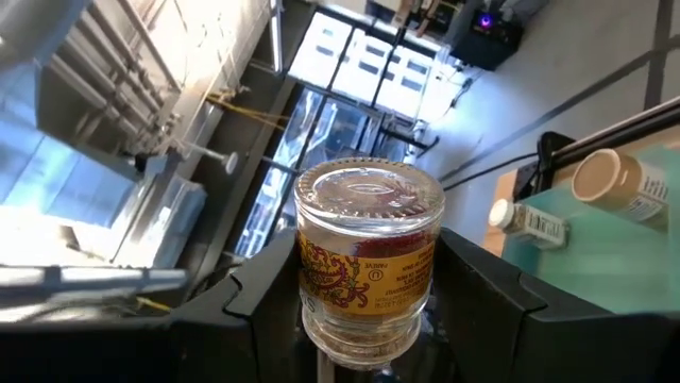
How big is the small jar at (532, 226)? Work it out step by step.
Real span ≈ 11.5 cm
Edges: (491, 209), (567, 240)
Span in the image = √((567 - 491)² + (240 - 209)²) = 82 px
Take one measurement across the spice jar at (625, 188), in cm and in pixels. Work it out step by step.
Real span ≈ 5.7 cm
Edges: (615, 214), (636, 160)
Span in the image = √((636 - 615)² + (214 - 160)²) = 58 px
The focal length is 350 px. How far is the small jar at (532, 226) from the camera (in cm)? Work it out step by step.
Distance from the camera = focal length · real span / span in the image = 350 · 11.5 / 82 = 49.1 cm
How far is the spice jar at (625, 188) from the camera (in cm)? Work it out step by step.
Distance from the camera = focal length · real span / span in the image = 350 · 5.7 / 58 = 34.4 cm
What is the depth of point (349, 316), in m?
0.095
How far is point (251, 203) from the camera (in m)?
3.913
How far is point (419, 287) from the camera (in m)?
0.096
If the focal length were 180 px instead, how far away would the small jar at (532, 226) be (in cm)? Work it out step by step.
Distance from the camera = focal length · real span / span in the image = 180 · 11.5 / 82 = 25.2 cm
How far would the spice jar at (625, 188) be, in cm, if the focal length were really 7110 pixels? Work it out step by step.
Distance from the camera = focal length · real span / span in the image = 7110 · 5.7 / 58 = 698.7 cm
